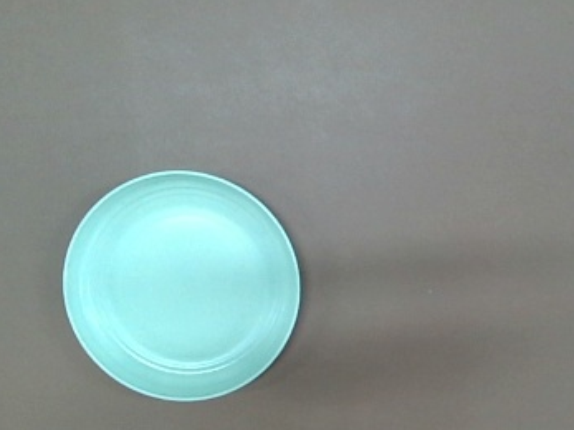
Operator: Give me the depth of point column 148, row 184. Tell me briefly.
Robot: 0.547 metres, roughly.
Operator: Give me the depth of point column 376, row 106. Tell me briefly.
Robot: 0.550 metres, roughly.
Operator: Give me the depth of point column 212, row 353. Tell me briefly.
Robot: 0.570 metres, roughly.
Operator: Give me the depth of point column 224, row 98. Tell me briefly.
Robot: 0.557 metres, roughly.
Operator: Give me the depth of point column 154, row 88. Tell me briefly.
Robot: 0.559 metres, roughly.
